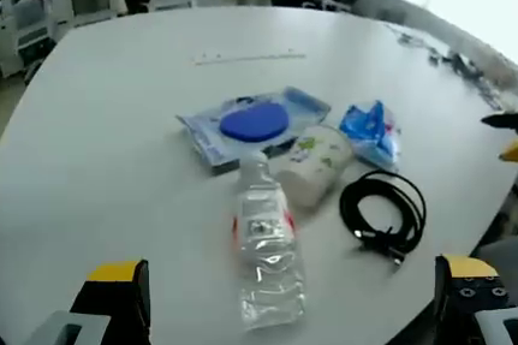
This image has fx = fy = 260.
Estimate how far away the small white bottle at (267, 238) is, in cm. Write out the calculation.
Actual span ≈ 4.8 cm
Edge pixels: (235, 242), (295, 236)
Span in the image = √((295 − 235)² + (242 − 236)²) = 60 px
Depth = focal length × actual span ÷ span in the image = 260 × 4.8 ÷ 60 = 20.8 cm
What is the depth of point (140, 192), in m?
0.257
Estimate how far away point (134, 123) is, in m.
0.340
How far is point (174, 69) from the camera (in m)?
0.476
